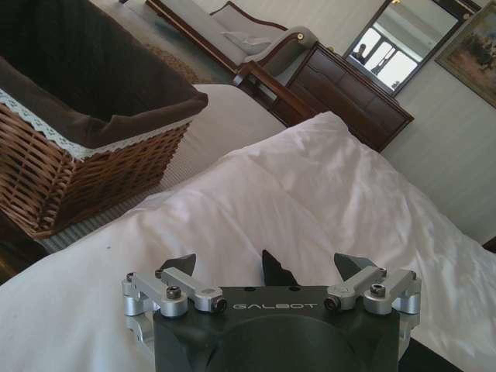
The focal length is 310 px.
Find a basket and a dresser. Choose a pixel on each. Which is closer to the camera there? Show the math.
Basket: pixel (52, 189), depth ≈ 36.6 cm
Dresser: pixel (324, 81), depth ≈ 293.3 cm
Compare the depths: 36.6 < 293.3
Answer: basket
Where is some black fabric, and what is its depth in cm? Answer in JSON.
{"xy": [118, 93], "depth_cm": 61.3}
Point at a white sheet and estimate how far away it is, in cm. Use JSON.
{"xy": [305, 194], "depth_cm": 60.9}
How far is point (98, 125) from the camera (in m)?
0.323
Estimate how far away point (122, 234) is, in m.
0.258
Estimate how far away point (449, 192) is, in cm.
327.4
